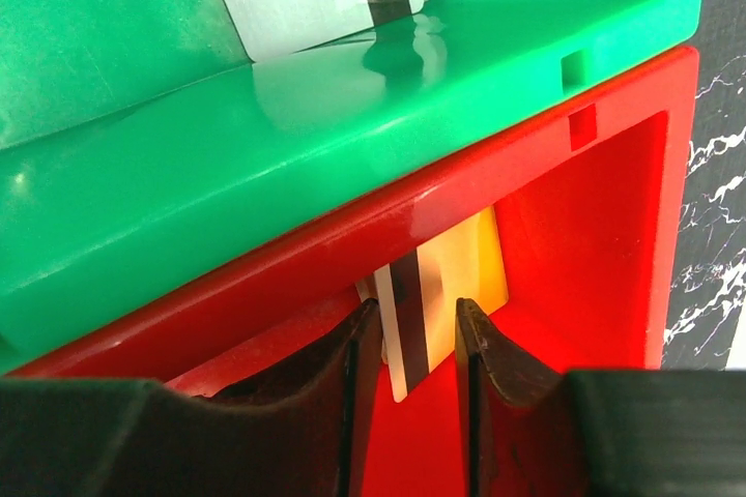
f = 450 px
Operator: Relative to the hand, does the orange-gold credit card @ (452, 269) fall on the left or right? Tell me briefly.
Robot: My answer: right.
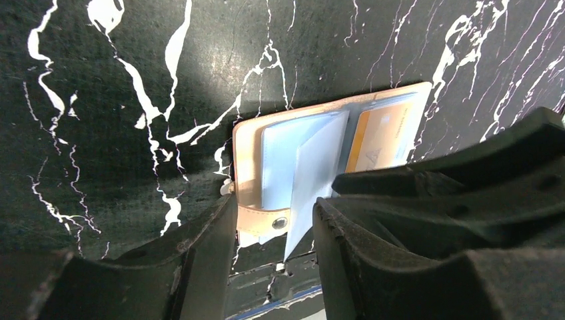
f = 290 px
Operator: Relative to the hand, does the orange-gold credit card fall on the left or right? Tell me briefly.
Robot: My answer: right.
